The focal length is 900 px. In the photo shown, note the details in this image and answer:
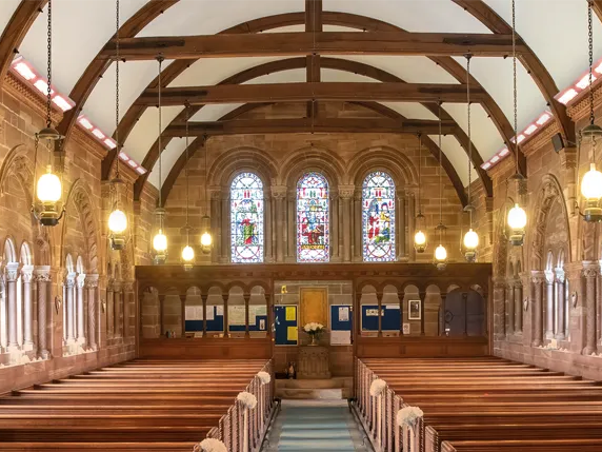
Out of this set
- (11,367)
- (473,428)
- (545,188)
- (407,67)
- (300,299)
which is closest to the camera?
(473,428)

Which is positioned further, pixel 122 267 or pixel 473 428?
pixel 122 267

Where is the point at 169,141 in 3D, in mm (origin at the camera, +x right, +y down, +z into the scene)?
(-3187, -2048, 21875)

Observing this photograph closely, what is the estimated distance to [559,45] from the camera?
13415 mm

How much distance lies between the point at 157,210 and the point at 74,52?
3.07m

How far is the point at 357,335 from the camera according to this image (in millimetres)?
20187

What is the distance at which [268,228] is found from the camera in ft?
77.9

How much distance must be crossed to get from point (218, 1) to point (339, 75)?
6.66 meters

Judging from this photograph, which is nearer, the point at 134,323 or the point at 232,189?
the point at 134,323

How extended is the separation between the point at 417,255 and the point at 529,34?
1041cm

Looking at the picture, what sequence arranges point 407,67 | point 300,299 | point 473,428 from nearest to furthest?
1. point 473,428
2. point 407,67
3. point 300,299

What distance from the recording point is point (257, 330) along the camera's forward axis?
918 inches

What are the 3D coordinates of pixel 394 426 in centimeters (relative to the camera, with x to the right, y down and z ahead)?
(123, 263, 1179)

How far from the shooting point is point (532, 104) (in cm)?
1610

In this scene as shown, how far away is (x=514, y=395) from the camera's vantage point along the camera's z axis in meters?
10.6

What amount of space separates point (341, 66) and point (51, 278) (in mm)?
9134

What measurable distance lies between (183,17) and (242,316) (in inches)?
392

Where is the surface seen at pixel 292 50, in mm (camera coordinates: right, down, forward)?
(-134, -2640, 13480)

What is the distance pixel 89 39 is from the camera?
13640 mm

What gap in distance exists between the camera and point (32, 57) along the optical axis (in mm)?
12664

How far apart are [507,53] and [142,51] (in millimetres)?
5609

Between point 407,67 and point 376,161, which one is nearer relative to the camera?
point 407,67

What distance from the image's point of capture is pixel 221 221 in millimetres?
23813
